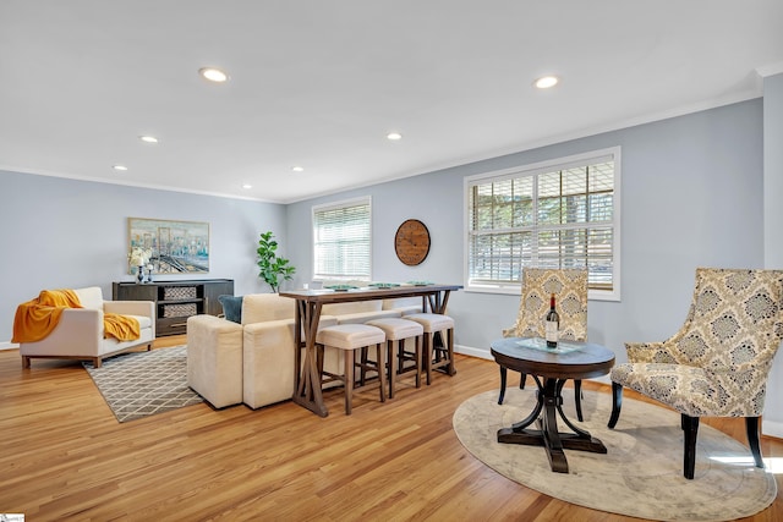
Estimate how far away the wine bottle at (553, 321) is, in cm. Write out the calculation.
Edges: (553, 293), (551, 348)
True size ≈ 34.2 cm
Size in pixels = √((553 - 551)² + (348 - 293)²) = 55 px
Focal length ≈ 370 px
Distance from the camera = focal length · true size / size in pixels = 370 · 34.2 / 55 = 230.1 cm
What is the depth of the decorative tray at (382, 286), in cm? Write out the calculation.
Edges: (368, 285), (400, 285)
True size ≈ 33.2 cm
Size in pixels = 400 - 368 = 32 px
Distance from the camera = focal length · true size / size in pixels = 370 · 33.2 / 32 = 383.9 cm
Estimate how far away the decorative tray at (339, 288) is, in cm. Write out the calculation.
Edges: (325, 288), (357, 287)
True size ≈ 29.5 cm
Size in pixels = √((357 - 325)² + (288 - 287)²) = 32 px
Distance from the camera = focal length · true size / size in pixels = 370 · 29.5 / 32 = 341.1 cm
